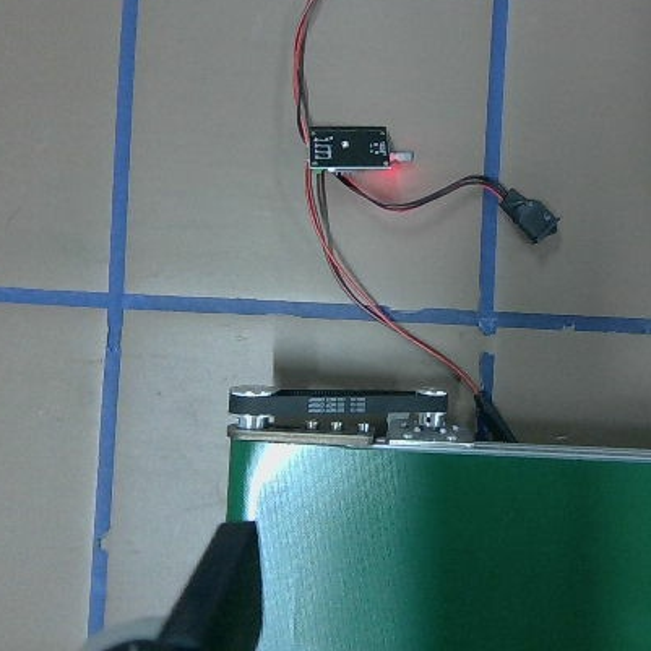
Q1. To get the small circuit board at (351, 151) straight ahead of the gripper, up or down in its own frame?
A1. Up.

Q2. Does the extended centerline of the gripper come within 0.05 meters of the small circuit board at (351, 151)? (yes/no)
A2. No.

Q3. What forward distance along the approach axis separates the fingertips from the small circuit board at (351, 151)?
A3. 324 millimeters.

